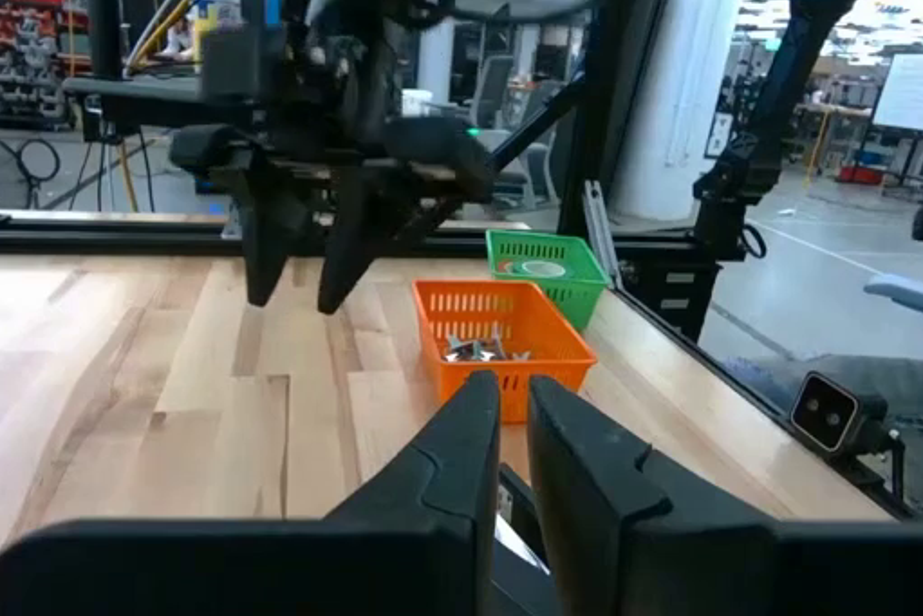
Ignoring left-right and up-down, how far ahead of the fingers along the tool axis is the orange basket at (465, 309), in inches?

15

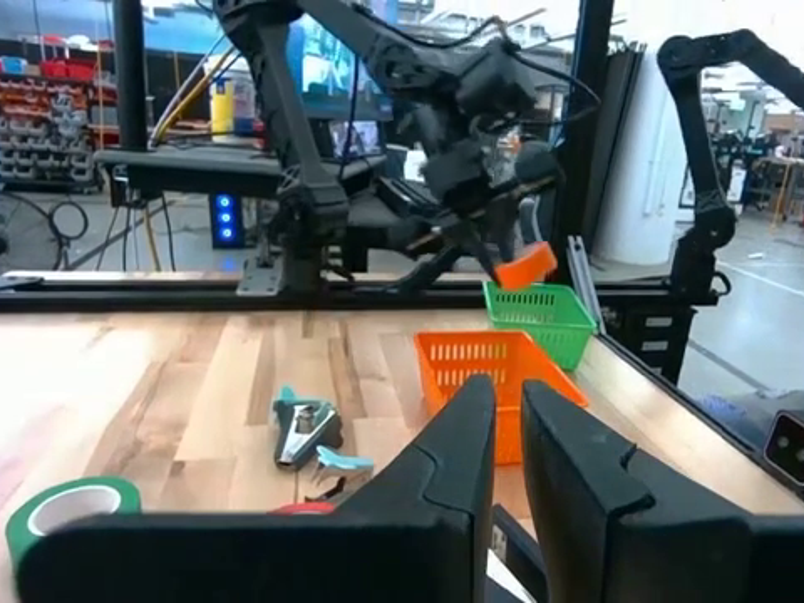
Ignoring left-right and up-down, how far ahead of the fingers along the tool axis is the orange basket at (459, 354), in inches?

15

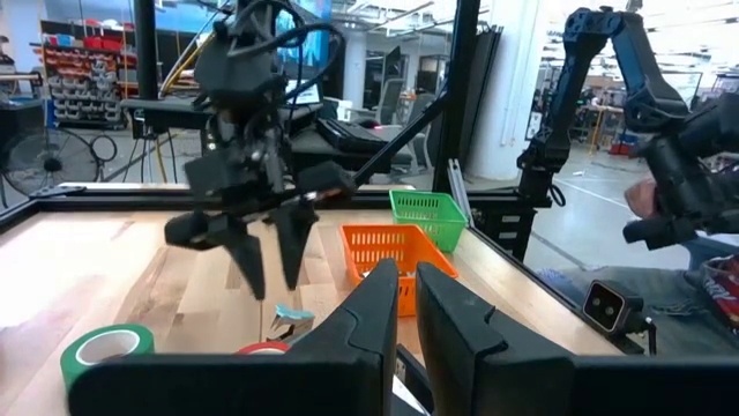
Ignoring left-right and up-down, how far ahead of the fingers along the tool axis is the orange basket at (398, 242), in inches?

15

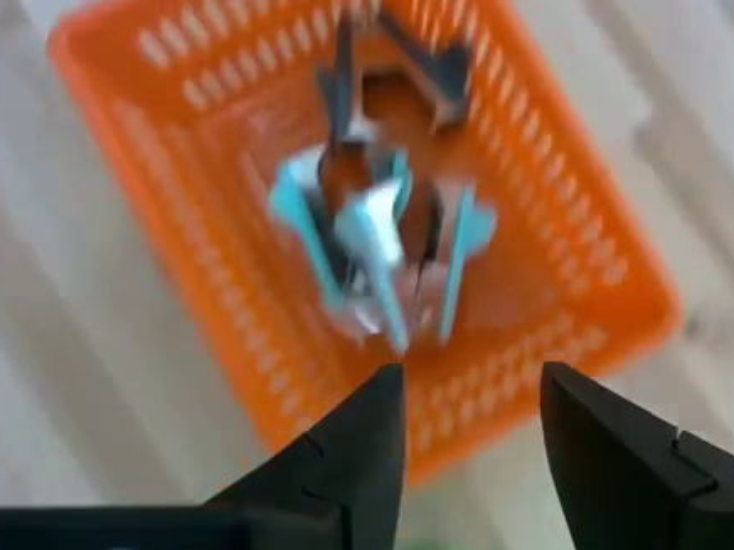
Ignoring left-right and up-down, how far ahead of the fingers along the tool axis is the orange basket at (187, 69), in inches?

4

